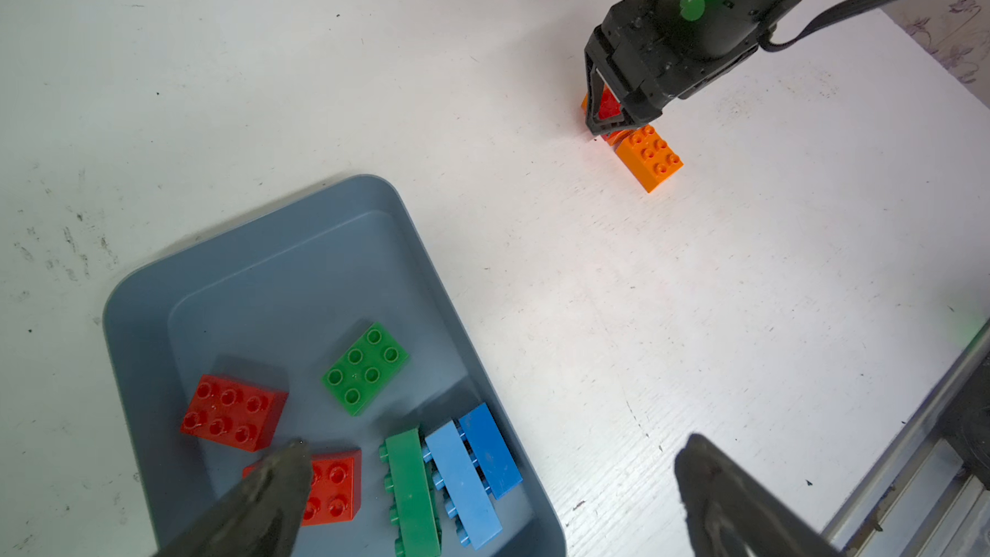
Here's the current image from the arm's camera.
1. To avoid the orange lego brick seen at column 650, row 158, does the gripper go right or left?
left
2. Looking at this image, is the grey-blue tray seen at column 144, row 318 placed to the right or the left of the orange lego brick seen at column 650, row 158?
left
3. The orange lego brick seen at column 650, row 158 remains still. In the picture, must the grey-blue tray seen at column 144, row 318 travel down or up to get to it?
up
